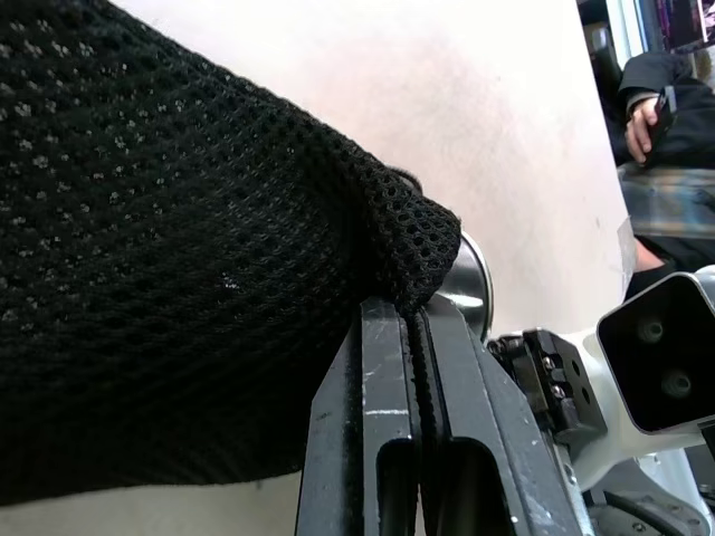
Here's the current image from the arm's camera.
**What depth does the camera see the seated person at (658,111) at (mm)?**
791 mm.

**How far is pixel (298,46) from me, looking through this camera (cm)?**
That's 16.4 cm.

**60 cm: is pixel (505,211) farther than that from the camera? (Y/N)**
N.

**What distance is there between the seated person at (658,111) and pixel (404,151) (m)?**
Roughly 0.815 m.

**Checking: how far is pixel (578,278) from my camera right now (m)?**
The depth is 0.385 m.

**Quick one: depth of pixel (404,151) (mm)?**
It's roughly 212 mm from the lens.

